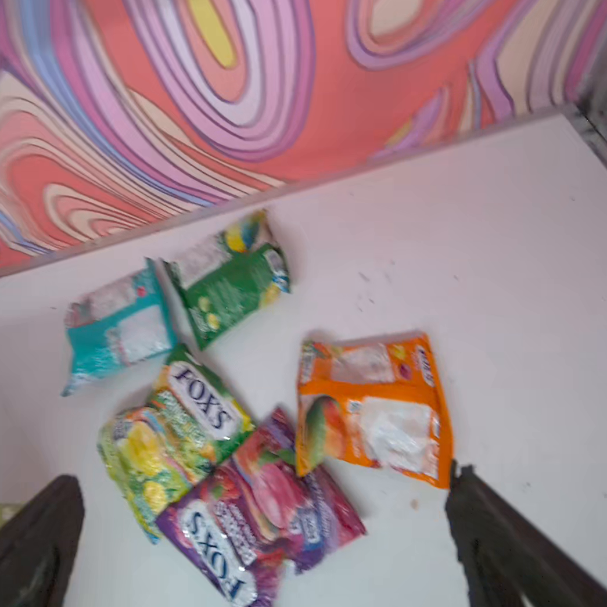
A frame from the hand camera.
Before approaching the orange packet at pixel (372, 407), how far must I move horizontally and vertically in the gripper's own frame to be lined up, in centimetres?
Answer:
The in-plane displacement from the gripper axis to the orange packet at pixel (372, 407) amounts to 10.0 centimetres right and 17.9 centimetres down.
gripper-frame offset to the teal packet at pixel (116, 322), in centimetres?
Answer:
In the end effector's own frame, reaching the teal packet at pixel (116, 322) takes a move of 18.9 centimetres left, 18.7 centimetres down and 35.4 centimetres forward.
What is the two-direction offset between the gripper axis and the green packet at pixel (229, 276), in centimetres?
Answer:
To center the green packet at pixel (229, 276) on the tool axis, the gripper moves 4.5 centimetres left and 13.2 centimetres down.
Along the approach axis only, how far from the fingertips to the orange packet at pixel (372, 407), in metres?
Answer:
About 0.211 metres.
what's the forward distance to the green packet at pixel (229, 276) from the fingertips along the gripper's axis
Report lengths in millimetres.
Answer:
The green packet at pixel (229, 276) is 368 millimetres ahead.
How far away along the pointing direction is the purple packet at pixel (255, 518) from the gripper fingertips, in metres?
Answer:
About 0.157 metres, forward only.
